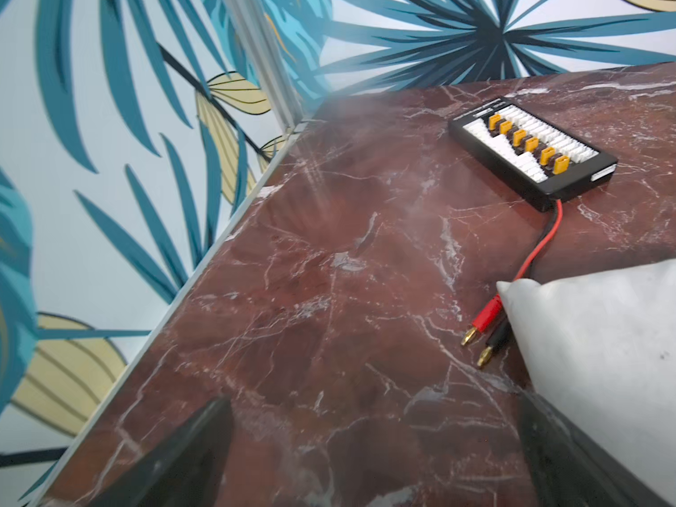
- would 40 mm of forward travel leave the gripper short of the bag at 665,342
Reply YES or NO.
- NO
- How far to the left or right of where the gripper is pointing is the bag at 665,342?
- 12 cm right
